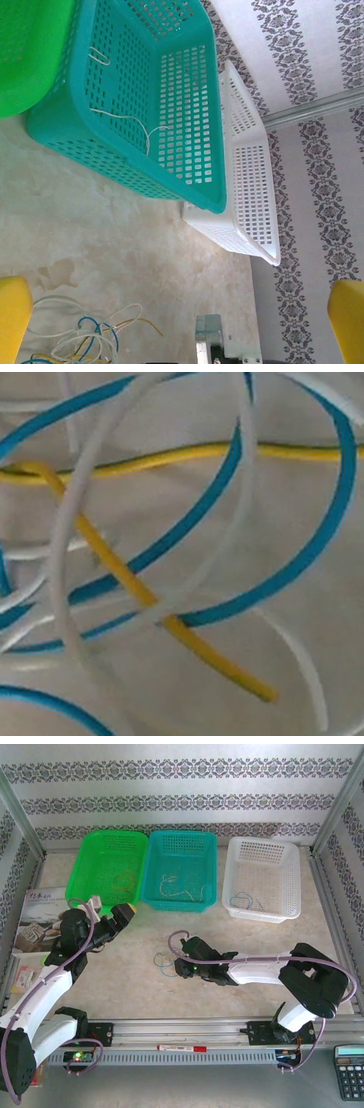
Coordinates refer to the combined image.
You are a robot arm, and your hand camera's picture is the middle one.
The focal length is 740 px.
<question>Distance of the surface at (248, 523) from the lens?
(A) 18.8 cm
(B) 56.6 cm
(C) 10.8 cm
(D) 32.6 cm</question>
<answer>(C) 10.8 cm</answer>
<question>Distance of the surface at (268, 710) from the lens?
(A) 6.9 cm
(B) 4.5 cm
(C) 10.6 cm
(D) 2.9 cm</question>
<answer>(C) 10.6 cm</answer>
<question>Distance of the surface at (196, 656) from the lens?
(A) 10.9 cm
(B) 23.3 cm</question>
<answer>(A) 10.9 cm</answer>
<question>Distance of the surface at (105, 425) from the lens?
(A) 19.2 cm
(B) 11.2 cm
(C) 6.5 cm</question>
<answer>(B) 11.2 cm</answer>
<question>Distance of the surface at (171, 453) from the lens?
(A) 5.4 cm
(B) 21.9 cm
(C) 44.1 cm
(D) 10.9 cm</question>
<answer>(D) 10.9 cm</answer>
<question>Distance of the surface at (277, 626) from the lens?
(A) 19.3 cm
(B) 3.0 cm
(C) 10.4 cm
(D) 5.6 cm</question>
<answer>(C) 10.4 cm</answer>
